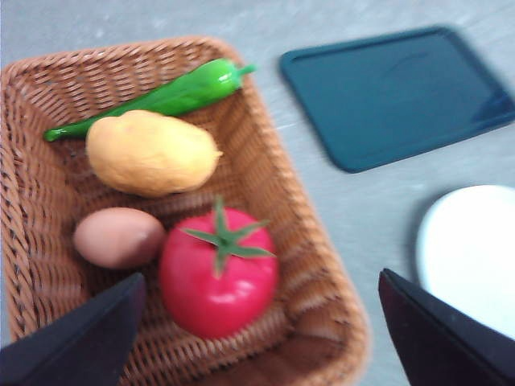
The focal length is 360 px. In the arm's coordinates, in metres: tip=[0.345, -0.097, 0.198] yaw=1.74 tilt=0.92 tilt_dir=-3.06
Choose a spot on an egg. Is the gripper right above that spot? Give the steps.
Egg: at (117, 237)
Going straight down, the gripper lands at: (241, 355)
Offset right in the image ~ -0.089 m
Offset up in the image ~ 0.067 m
Image right, in the arm's axes = (cos(yaw), sin(yaw)) = (cos(1.74), sin(1.74)) = (-0.168, 0.986)
Image up, in the arm's axes = (-sin(yaw), cos(yaw)) = (-0.986, -0.168)
Move = offset right * image right + offset up * image up = -0.089 * (-0.168, 0.986) + 0.067 * (-0.986, -0.168) = (-0.051, -0.099) m
Goal = tip + move = (0.345, -0.097) + (-0.051, -0.099) = (0.294, -0.196) m
Distance to move = sqrt((-0.051)**2 + (-0.099)**2) = 0.111 m
Lined up (within 0.02 m)? 0.111 >= 0.02, so no
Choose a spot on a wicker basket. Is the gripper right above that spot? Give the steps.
Wicker basket: at (310, 341)
Going straight down, the gripper lands at: (241, 355)
Offset right in the image ~ 0.046 m
Offset up in the image ~ 0.006 m
Image right, in the arm's axes = (cos(yaw), sin(yaw)) = (cos(1.74), sin(1.74)) = (-0.168, 0.986)
Image up, in the arm's axes = (-sin(yaw), cos(yaw)) = (-0.986, -0.168)
Move = offset right * image right + offset up * image up = 0.046 * (-0.168, 0.986) + 0.006 * (-0.986, -0.168) = (-0.014, 0.044) m
Goal = tip + move = (0.345, -0.097) + (-0.014, 0.044) = (0.331, -0.053) m
Distance to move = sqrt((-0.014)**2 + 0.044**2) = 0.046 m
Lined up (within 0.02 m)? 0.046 >= 0.02, so no
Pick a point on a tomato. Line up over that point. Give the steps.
Tomato: at (219, 263)
Going straight down, the gripper lands at: (241, 355)
Offset right in the image ~ -0.019 m
Offset up in the image ~ 0.040 m
Image right, in the arm's axes = (cos(yaw), sin(yaw)) = (cos(1.74), sin(1.74)) = (-0.168, 0.986)
Image up, in the arm's axes = (-sin(yaw), cos(yaw)) = (-0.986, -0.168)
Move = offset right * image right + offset up * image up = -0.019 * (-0.168, 0.986) + 0.040 * (-0.986, -0.168) = (-0.036, -0.025) m
Goal = tip + move = (0.345, -0.097) + (-0.036, -0.025) = (0.309, -0.122) m
Distance to move = sqrt((-0.036)**2 + (-0.025)**2) = 0.044 m
Lined up to begin with (within 0.02 m)? 0.044 >= 0.02, so no
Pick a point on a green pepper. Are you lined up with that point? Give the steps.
Green pepper: at (213, 80)
Going straight down, the gripper lands at: (241, 355)
Offset right in the image ~ -0.031 m
Offset up in the image ~ 0.192 m
Image right, in the arm's axes = (cos(yaw), sin(yaw)) = (cos(1.74), sin(1.74)) = (-0.168, 0.986)
Image up, in the arm's axes = (-sin(yaw), cos(yaw)) = (-0.986, -0.168)
Move = offset right * image right + offset up * image up = -0.031 * (-0.168, 0.986) + 0.192 * (-0.986, -0.168) = (-0.184, -0.063) m
Goal = tip + move = (0.345, -0.097) + (-0.184, -0.063) = (0.161, -0.160) m
Distance to move = sqrt((-0.184)**2 + (-0.063)**2) = 0.194 m
Lined up (within 0.02 m)? 0.194 >= 0.02, so no
